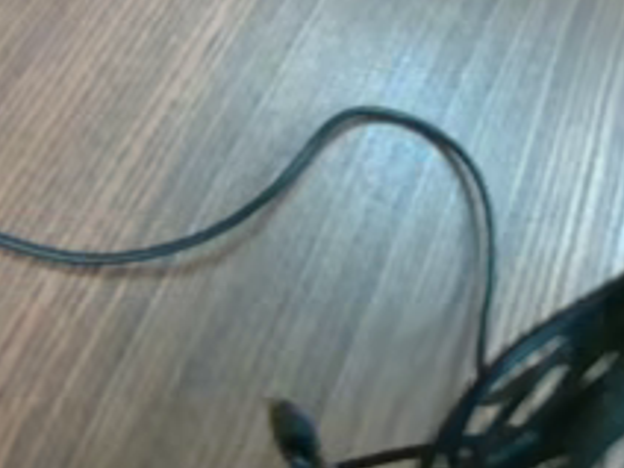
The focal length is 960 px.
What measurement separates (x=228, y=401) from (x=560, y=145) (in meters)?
0.173

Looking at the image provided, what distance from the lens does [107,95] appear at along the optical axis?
34.9 centimetres

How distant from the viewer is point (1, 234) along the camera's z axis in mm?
321

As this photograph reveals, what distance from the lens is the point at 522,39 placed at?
40.7 centimetres

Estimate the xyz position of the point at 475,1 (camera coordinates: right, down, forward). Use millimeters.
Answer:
(70, -100, 409)

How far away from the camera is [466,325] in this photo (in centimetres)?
34.4

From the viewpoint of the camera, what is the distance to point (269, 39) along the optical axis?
0.375 meters

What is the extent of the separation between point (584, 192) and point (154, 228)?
0.167 meters

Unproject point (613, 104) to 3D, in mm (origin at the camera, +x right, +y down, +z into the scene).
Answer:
(132, -58, 406)

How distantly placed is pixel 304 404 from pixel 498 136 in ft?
0.452

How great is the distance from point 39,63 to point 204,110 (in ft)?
0.174

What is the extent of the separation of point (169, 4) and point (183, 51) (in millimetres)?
20

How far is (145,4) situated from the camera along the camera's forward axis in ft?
1.208

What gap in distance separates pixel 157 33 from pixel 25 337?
11.9cm

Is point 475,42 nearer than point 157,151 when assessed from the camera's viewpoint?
No

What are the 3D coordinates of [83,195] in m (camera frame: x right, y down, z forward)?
(-0.069, -0.012, 0.333)

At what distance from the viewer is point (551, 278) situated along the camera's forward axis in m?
0.361

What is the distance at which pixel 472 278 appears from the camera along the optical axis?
1.155ft

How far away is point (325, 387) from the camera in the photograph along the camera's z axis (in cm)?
32.2
